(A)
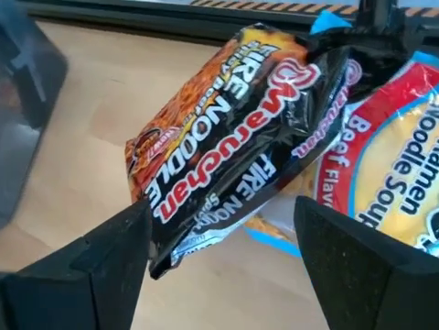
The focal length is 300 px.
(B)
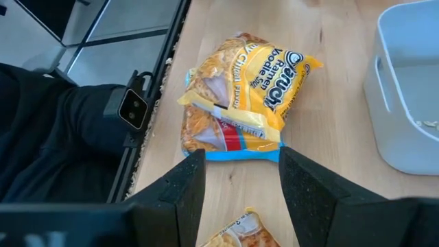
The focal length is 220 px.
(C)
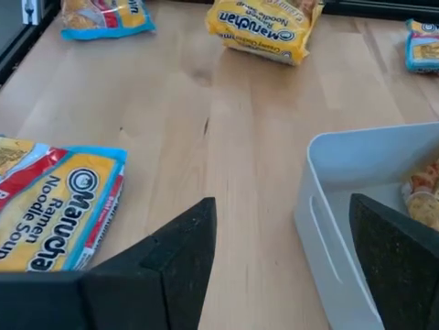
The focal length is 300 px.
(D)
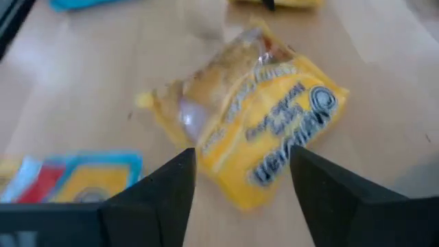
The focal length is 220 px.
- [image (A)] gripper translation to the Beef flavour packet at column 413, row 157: Right by 8.5 centimetres, then up by 1.4 centimetres, then forward by 2.5 centimetres
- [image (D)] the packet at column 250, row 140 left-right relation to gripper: Right
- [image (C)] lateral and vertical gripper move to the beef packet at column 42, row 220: Left by 16.2 centimetres, then down by 5.6 centimetres
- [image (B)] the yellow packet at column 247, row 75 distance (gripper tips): 13.7 centimetres
